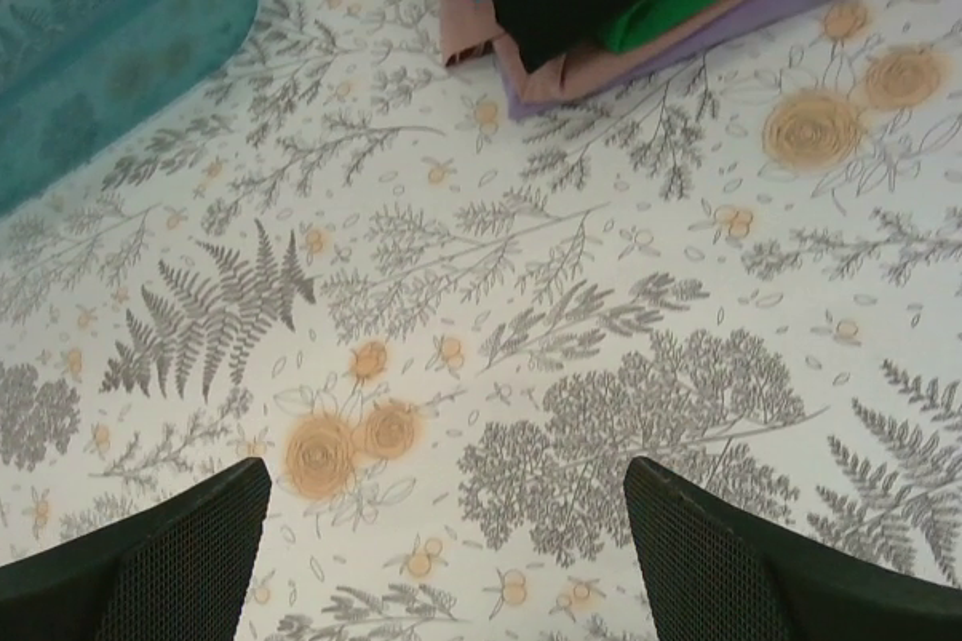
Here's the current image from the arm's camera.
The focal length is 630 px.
Q: lateral offset of the floral table cover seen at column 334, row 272 from the end effector's fingertips. Tell me briefly.
2.5 in left, roughly.
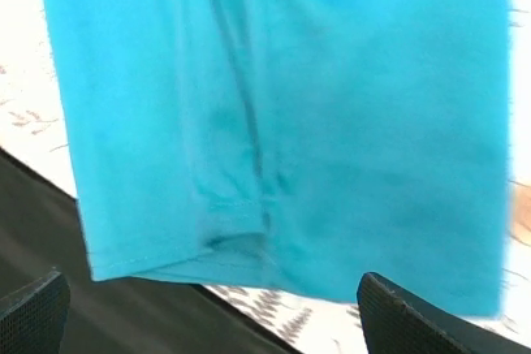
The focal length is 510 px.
Q: lateral offset of the teal-blue t-shirt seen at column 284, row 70 from the end effector's fingertips. Tell me briefly.
1.2 in right, roughly.
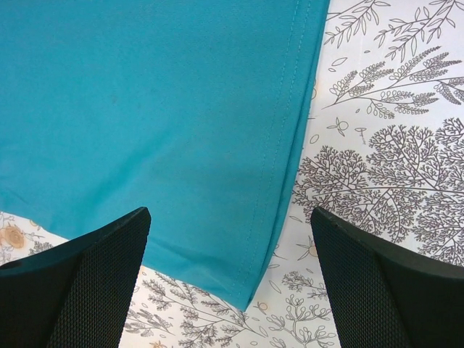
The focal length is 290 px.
Q: lateral offset of the teal t-shirt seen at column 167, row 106 from the end effector's fingertips. Tell me briefly.
1.9 in left, roughly.
